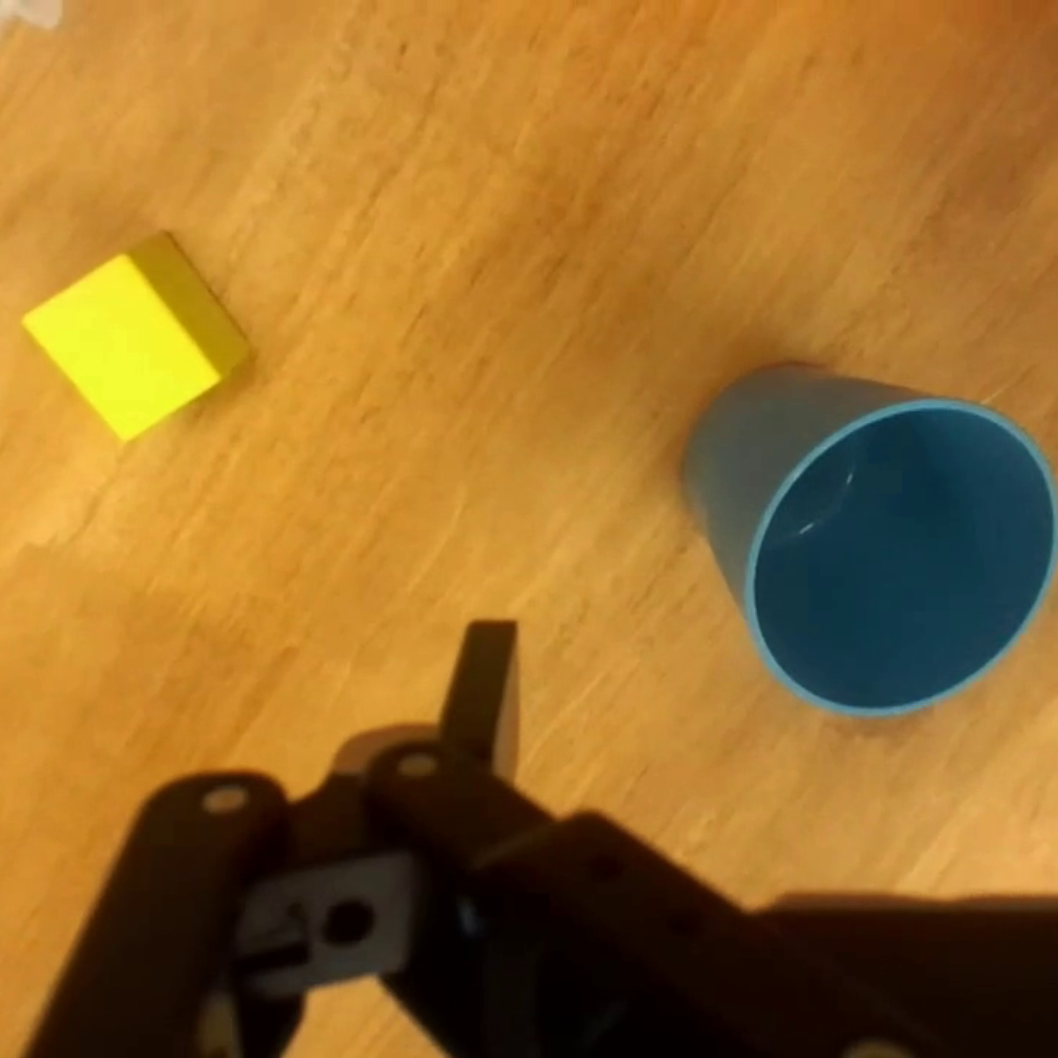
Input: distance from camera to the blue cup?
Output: 0.318 metres
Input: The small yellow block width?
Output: 0.039 metres
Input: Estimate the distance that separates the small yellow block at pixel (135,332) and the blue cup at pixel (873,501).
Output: 0.203 metres
